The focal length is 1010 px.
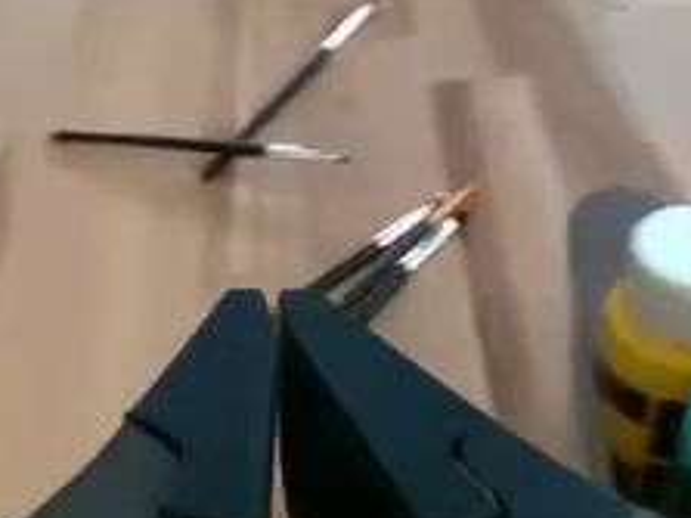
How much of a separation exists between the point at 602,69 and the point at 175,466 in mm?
439

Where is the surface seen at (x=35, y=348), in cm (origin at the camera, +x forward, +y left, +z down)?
(36.5, 11.6, 3.4)

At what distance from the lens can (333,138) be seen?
446 mm

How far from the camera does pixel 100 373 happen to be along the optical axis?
358mm

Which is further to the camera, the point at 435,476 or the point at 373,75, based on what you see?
the point at 373,75

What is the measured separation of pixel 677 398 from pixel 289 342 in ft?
0.633

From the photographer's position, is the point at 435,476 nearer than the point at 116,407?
Yes

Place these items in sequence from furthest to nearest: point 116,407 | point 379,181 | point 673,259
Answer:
1. point 379,181
2. point 116,407
3. point 673,259

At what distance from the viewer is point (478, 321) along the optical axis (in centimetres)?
37.1

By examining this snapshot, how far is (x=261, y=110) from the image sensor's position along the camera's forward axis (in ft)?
1.495

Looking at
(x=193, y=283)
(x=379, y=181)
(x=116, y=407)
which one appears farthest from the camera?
(x=379, y=181)

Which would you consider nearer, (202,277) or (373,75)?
(202,277)

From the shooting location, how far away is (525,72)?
1.556 feet

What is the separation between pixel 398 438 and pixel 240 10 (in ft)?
1.561

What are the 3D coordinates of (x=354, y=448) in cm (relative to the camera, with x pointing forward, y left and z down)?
(7.3, 0.0, 1.3)

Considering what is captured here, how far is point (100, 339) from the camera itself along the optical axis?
0.368 m

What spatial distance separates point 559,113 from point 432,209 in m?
0.086

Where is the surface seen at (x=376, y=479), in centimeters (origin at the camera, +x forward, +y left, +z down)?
(6.9, -0.2, 1.4)

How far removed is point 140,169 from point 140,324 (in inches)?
3.54

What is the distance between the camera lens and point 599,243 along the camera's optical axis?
0.930 ft

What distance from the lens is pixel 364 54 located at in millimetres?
490

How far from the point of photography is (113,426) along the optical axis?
342 millimetres

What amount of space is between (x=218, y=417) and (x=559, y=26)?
458 mm
